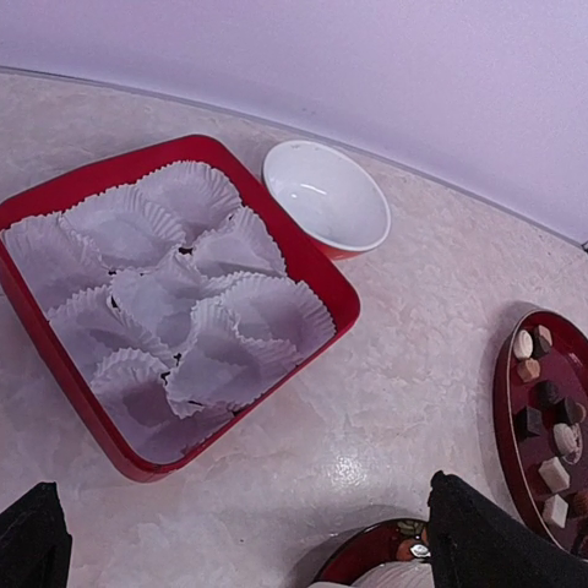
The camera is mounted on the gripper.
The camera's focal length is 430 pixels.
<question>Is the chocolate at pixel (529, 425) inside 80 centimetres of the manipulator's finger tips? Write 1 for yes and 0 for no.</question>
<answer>1</answer>
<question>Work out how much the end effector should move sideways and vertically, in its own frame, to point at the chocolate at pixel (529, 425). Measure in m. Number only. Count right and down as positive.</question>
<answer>(0.28, 0.17)</answer>
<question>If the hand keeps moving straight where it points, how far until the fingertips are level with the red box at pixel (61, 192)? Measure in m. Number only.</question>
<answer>0.21</answer>
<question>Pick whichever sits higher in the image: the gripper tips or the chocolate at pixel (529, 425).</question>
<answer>the chocolate at pixel (529, 425)</answer>
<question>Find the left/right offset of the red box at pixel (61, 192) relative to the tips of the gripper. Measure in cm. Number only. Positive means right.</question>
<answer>-12</answer>
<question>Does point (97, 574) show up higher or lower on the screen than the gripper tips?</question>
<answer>lower</answer>
